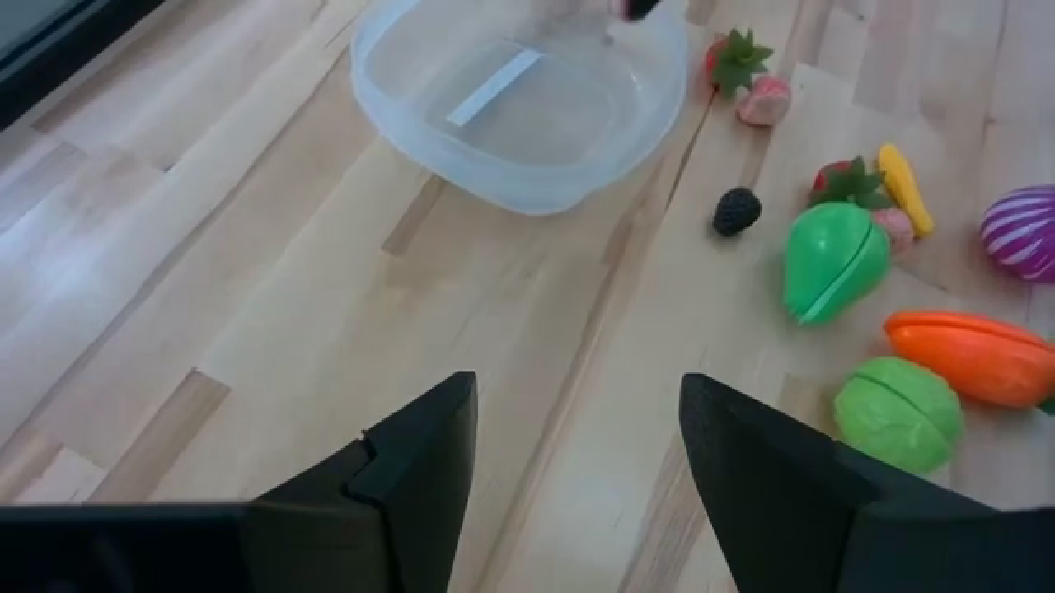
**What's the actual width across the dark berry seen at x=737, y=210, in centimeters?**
2.8

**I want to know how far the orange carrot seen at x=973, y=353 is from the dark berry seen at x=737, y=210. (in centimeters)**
12.9

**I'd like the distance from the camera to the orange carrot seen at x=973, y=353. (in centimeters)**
24.9

